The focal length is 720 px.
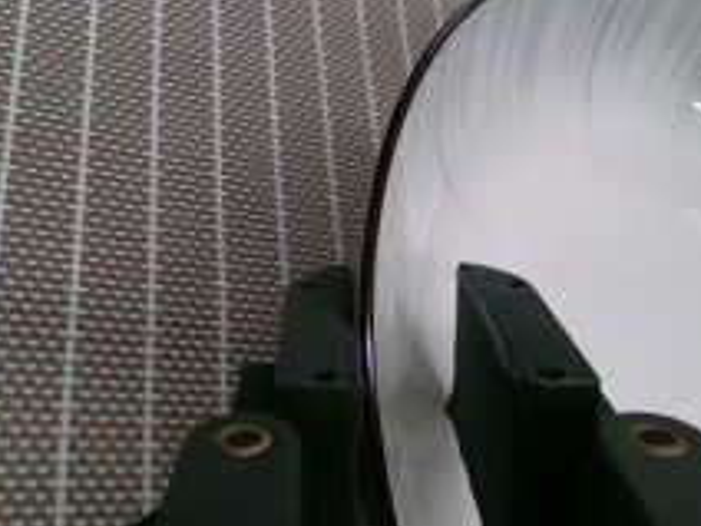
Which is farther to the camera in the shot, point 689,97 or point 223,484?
point 689,97

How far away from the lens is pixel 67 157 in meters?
0.128

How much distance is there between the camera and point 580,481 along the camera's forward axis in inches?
2.80

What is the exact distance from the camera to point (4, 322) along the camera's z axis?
0.111m

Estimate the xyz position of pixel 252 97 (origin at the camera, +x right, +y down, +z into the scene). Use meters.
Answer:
(-0.021, -0.035, 0.154)

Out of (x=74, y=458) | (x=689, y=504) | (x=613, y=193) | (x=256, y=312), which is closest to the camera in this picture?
(x=689, y=504)

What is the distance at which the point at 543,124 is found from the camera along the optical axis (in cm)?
14.6

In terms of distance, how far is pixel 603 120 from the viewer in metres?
0.158

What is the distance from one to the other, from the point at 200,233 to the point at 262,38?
0.177 feet

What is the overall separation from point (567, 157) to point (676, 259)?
0.133ft

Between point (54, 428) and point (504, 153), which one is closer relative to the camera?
point (54, 428)

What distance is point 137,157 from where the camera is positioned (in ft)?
0.442

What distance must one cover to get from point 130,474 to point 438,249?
6.1 cm

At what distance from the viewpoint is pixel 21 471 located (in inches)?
4.07

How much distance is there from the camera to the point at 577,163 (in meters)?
0.154

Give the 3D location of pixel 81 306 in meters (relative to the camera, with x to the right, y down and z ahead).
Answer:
(-0.045, 0.007, 0.118)

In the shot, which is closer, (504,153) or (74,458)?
(74,458)

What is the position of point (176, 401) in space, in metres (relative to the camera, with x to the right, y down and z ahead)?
(-0.029, 0.023, 0.118)

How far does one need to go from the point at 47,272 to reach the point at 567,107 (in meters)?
0.105

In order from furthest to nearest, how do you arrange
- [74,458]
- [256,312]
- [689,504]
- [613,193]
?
[613,193]
[256,312]
[74,458]
[689,504]

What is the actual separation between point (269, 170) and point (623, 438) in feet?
0.322

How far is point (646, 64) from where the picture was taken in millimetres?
156

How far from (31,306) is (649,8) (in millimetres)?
130
